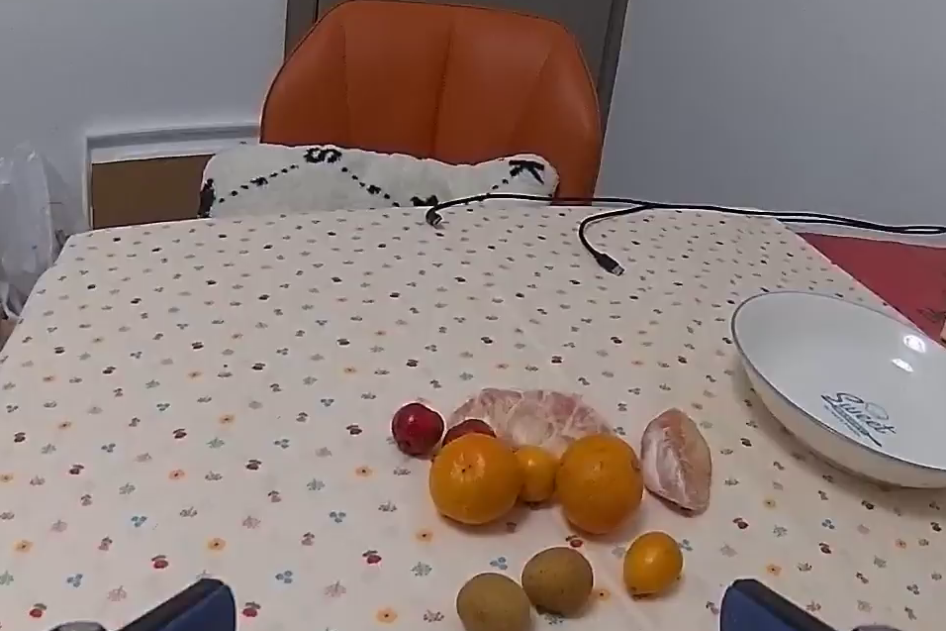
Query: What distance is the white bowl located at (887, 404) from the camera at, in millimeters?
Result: Somewhere near 445 millimeters.
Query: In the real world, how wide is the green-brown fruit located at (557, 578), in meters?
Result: Close to 0.028 meters.
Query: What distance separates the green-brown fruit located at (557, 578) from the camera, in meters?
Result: About 0.277 meters from the camera.
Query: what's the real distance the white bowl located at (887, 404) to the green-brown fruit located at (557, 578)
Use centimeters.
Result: 30.4 centimeters
